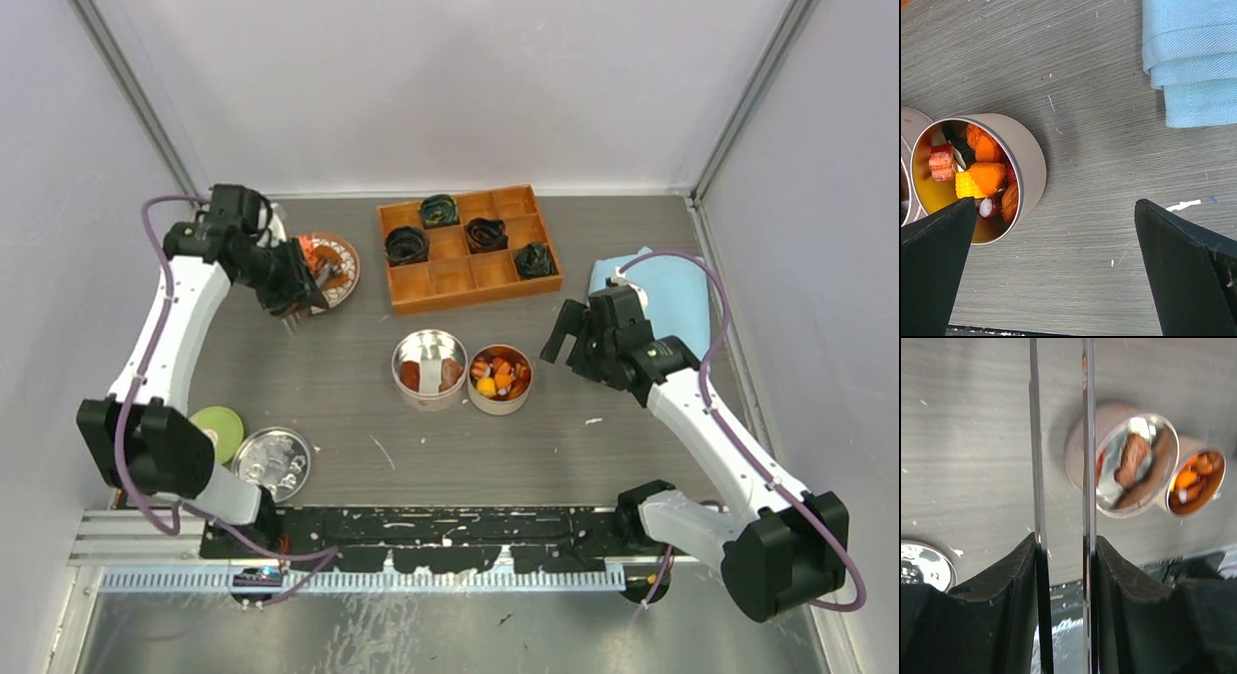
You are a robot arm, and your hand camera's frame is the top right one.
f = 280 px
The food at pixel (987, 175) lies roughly 11.5 centimeters from the fingertips.
